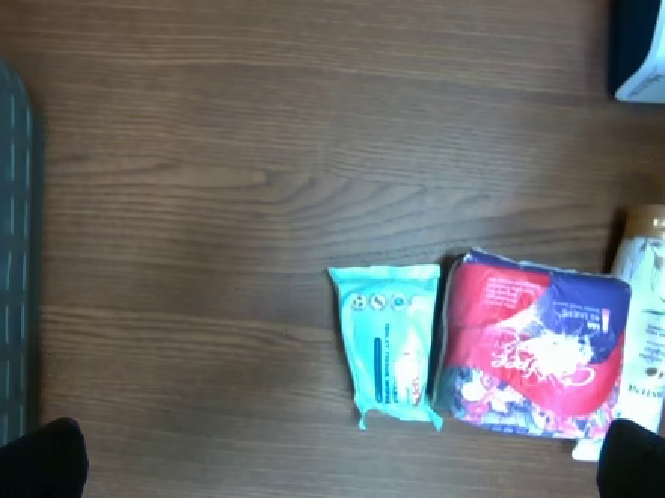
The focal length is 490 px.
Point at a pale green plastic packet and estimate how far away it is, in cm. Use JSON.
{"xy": [386, 293], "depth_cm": 37.9}
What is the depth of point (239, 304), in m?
0.40
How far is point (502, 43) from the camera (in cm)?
41.3
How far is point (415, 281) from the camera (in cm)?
38.8
